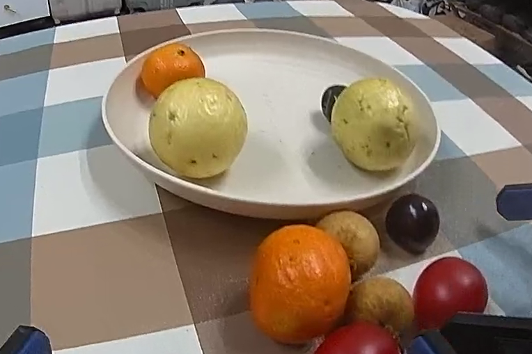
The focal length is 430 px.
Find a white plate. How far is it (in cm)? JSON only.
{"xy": [292, 171], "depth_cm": 22.3}
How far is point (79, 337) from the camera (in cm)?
15.3
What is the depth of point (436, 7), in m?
1.808
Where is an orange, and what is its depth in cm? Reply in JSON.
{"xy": [300, 281], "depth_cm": 13.1}
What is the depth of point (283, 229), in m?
0.149
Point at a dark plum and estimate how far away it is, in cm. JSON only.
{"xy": [412, 221], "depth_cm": 17.7}
